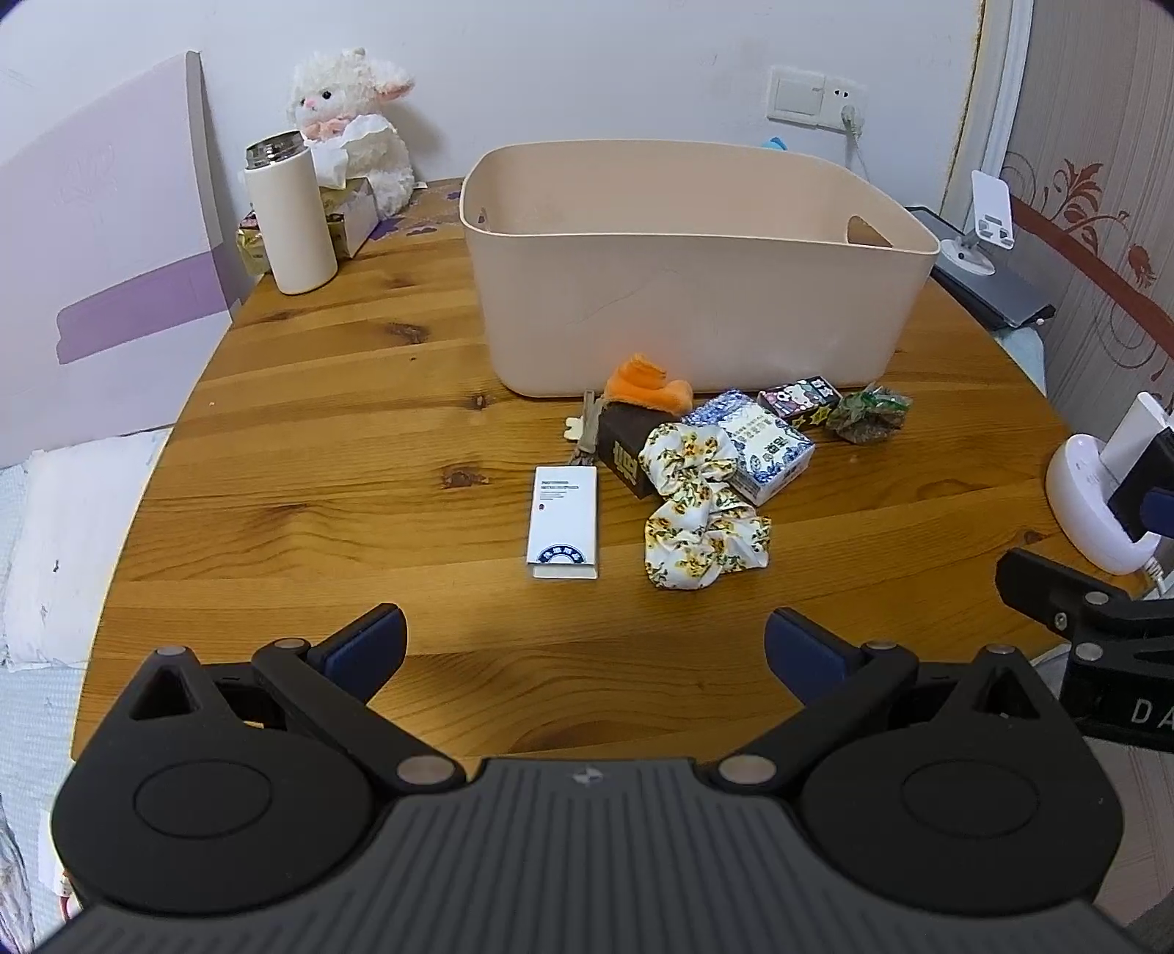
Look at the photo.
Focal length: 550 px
Which would a vertical shutter slit moving right-to-left across the frame expose last, the floral scrunchie or the plush lamb?
(A) the plush lamb (B) the floral scrunchie
-> A
In Hebrew reading order, which of the floral scrunchie or the plush lamb would be read first?
(A) the plush lamb (B) the floral scrunchie
-> B
If the camera turned away from the small dark patterned box at 800,398 by mistake, from which edge of the view would the small dark patterned box at 800,398 leave, left or right?
(A) left (B) right
-> B
To get the blue-white box at 764,445 more centred, should the arm rotate the camera a bit right?
(A) yes (B) no
-> A
If this photo were mirrored top-to-bottom, would the white thermos appear on the left or right of the green packet at 870,413?
(A) right (B) left
-> B
